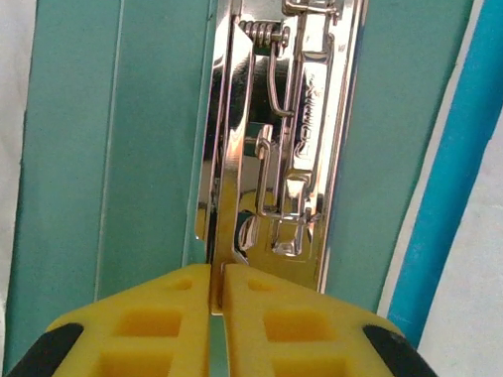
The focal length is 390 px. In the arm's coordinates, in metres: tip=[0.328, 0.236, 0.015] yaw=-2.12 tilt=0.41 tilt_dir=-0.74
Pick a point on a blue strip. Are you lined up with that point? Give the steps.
Blue strip: at (476, 104)
Going straight down, the gripper lands at: (221, 282)
Error right in the picture ≈ 0.063 m
Error up in the picture ≈ 0.043 m
Picture right, in the arm's axes = (cos(yaw), sin(yaw)) = (cos(-2.12), sin(-2.12)) = (-0.522, -0.853)
Picture up, in the arm's axes = (-sin(yaw), cos(yaw)) = (0.853, -0.522)
Move = error right × picture right + error up × picture up = 0.063 × (-0.522, -0.853) + 0.043 × (0.853, -0.522) = (0.004, -0.076) m
New position = tip + move = (0.328, 0.236) + (0.004, -0.076) = (0.332, 0.160) m
Length of the move = √(0.004² + (-0.076)²) = 0.076 m
Lined up (within 0.02 m)? 0.076 ≥ 0.02, so no
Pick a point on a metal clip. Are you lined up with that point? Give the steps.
Metal clip: at (293, 104)
Going straight down, the gripper lands at: (221, 282)
Error right in the picture ≈ 0.016 m
Error up in the picture ≈ 0.043 m
Picture right, in the arm's axes = (cos(yaw), sin(yaw)) = (cos(-2.12), sin(-2.12)) = (-0.522, -0.853)
Picture up, in the arm's axes = (-sin(yaw), cos(yaw)) = (0.853, -0.522)
Move = error right × picture right + error up × picture up = 0.016 × (-0.522, -0.853) + 0.043 × (0.853, -0.522) = (0.028, -0.036) m
New position = tip + move = (0.328, 0.236) + (0.028, -0.036) = (0.356, 0.200) m
Length of the move = √(0.028² + (-0.036)²) = 0.046 m
Lined up (within 0.02 m)? 0.046 ≥ 0.02, so no
